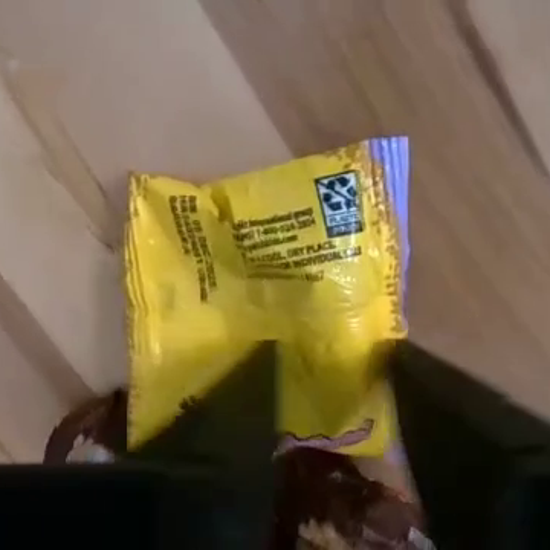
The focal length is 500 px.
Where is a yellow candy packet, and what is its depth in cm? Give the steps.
Pixel: (266, 254)
Endpoints: (129, 296), (402, 296)
Size in the image = 402 - 129 = 273 px
Real size: about 5.9 cm
Depth = focal length * real size / size in the image = 500 * 5.9 / 273 = 10.8 cm
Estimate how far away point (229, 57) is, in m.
0.104
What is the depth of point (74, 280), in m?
0.133
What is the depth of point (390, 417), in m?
0.106
